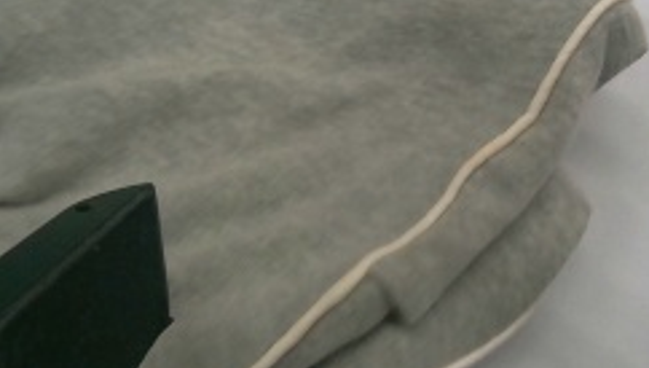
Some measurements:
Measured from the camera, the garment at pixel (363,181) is 15 centimeters away.
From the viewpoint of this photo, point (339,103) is 16 centimeters away.
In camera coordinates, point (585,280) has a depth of 15 centimeters.
